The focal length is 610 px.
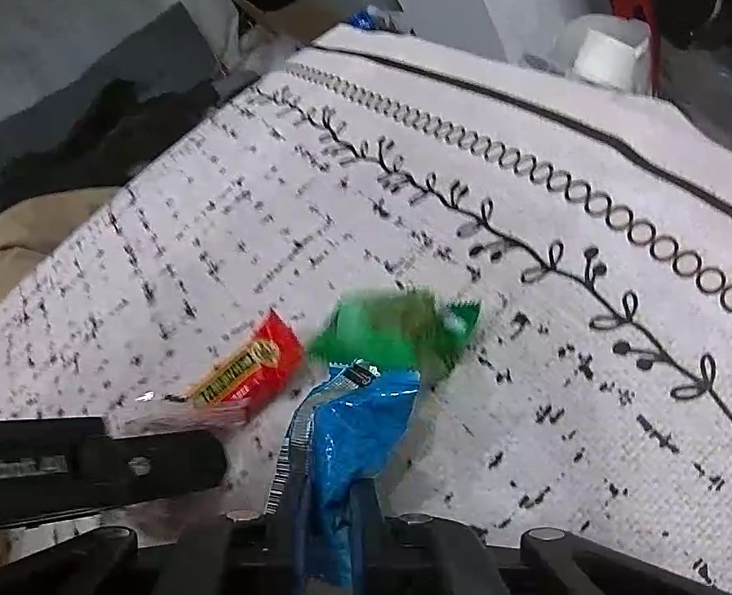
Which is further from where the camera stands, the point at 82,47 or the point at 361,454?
the point at 82,47

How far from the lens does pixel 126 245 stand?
0.407m

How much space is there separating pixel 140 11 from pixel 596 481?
194.8 cm

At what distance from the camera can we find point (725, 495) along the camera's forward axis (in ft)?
0.479

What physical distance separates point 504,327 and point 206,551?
15.8cm

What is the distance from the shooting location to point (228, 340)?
0.951ft

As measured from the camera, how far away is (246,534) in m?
0.091

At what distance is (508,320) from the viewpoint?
21.6 centimetres

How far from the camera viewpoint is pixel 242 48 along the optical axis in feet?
6.006

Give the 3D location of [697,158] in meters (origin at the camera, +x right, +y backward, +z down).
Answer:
(0.133, -0.214, -0.057)

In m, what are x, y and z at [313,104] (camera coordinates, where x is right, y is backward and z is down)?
(-0.034, -0.394, -0.130)

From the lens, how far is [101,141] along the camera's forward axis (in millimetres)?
1371

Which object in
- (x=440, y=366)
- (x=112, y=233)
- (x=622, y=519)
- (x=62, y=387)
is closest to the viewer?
(x=622, y=519)

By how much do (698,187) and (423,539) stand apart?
182 mm

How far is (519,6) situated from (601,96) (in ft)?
1.912

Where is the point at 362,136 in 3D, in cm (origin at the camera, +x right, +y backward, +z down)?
(-0.1, -34.2, -9.3)

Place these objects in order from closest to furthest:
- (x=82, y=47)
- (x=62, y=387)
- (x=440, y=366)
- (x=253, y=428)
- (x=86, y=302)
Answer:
(x=440, y=366)
(x=253, y=428)
(x=62, y=387)
(x=86, y=302)
(x=82, y=47)

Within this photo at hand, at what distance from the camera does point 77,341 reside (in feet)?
1.206

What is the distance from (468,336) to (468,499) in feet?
0.198

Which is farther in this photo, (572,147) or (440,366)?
(572,147)

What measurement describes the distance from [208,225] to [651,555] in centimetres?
31.0

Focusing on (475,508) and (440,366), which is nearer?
(475,508)

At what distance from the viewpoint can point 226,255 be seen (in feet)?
1.118
